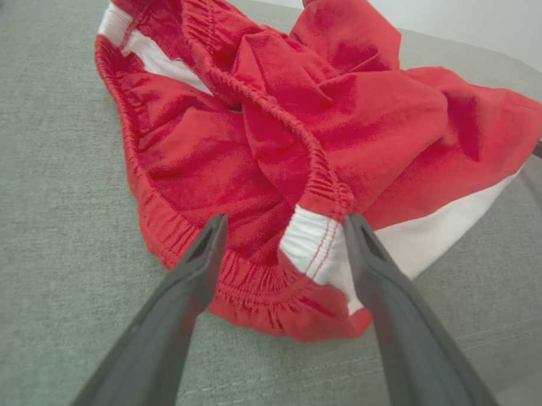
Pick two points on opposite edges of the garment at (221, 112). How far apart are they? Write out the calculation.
Actual span ≈ 23.5 cm
Edge pixels: (97, 36), (445, 250)
Apparent span = √((445 - 97)² + (250 - 36)²) = 409 px
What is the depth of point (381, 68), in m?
0.179
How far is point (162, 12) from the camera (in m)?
0.168
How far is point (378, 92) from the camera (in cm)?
17.0
